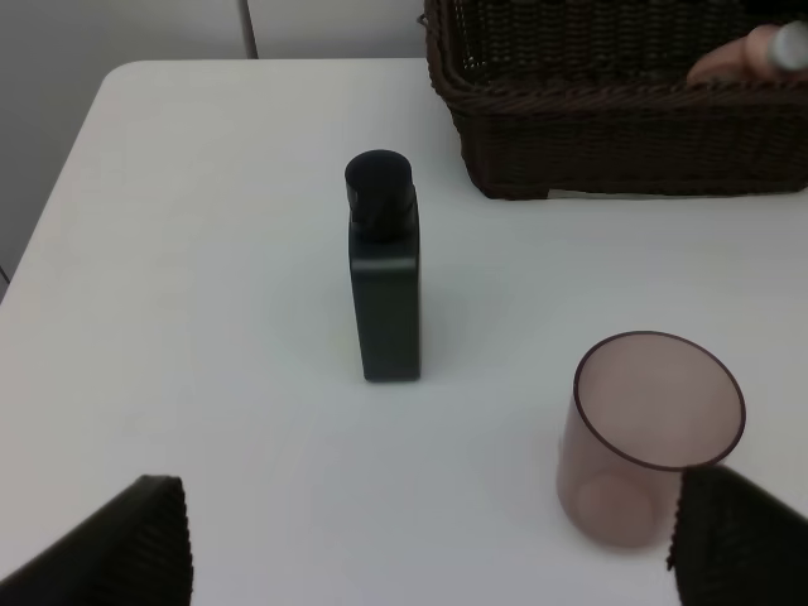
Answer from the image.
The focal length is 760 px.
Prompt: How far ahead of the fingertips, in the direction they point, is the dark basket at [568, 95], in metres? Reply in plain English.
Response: Along the gripper's pointing direction, the dark basket at [568, 95] lies ahead of the fingertips by 0.358 metres.

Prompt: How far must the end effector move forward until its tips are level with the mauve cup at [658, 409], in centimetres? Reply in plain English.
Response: Along the tool axis, the mauve cup at [658, 409] sits beyond the tool tip by 20.2 centimetres.

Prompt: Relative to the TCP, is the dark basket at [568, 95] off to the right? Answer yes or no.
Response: yes

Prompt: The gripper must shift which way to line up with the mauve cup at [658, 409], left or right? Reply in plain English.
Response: To reach the mauve cup at [658, 409], the hand has to go right.

